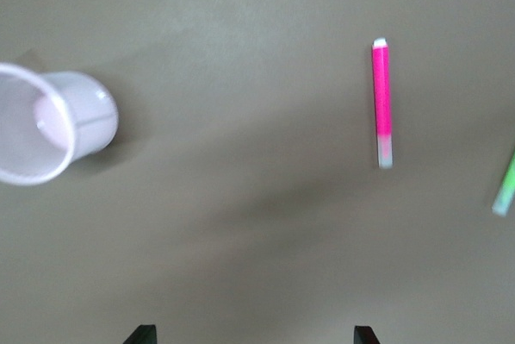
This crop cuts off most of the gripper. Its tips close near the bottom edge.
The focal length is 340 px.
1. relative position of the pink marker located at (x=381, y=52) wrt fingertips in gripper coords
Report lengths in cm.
right: 11.2, up: 20.0, forward: 18.1
